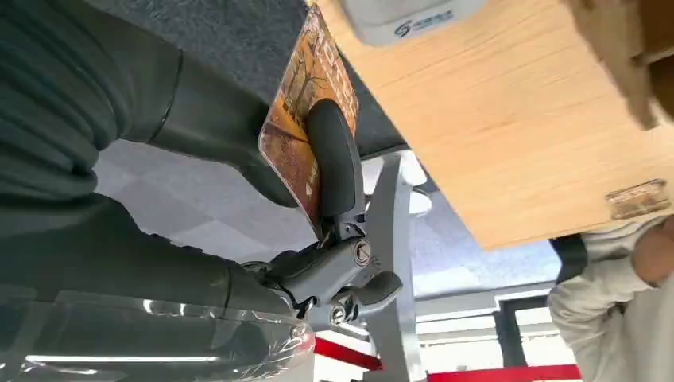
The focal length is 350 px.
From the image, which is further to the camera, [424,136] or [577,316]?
[577,316]

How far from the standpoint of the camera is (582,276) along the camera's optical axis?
784mm

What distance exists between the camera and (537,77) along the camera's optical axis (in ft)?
0.930

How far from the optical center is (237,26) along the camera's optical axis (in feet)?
3.162

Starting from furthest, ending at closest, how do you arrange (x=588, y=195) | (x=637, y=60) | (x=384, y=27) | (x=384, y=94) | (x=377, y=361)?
1. (x=377, y=361)
2. (x=588, y=195)
3. (x=384, y=94)
4. (x=384, y=27)
5. (x=637, y=60)

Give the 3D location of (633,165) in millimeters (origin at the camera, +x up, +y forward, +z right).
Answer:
(32, 384, 334)

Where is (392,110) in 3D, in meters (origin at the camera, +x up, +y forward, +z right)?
(0.077, 0.318, 0.050)

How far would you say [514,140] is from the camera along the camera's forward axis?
13.91 inches

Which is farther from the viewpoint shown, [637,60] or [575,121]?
[575,121]

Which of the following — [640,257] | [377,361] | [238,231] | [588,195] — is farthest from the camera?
[238,231]

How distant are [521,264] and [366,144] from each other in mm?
2033

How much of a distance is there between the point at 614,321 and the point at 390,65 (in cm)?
83.9

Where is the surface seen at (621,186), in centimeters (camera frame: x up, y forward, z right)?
(0.9, 42.2, 35.2)

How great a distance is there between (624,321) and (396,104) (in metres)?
0.805

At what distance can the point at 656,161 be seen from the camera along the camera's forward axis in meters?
0.378

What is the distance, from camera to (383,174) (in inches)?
62.31

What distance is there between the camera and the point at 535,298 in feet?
11.315

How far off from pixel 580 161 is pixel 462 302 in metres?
3.658

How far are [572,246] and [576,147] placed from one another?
0.567 metres

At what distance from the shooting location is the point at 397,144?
1.557 m

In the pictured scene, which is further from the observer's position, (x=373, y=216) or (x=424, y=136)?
(x=373, y=216)

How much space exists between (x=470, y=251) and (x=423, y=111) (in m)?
2.535

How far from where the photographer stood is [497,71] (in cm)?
27.9
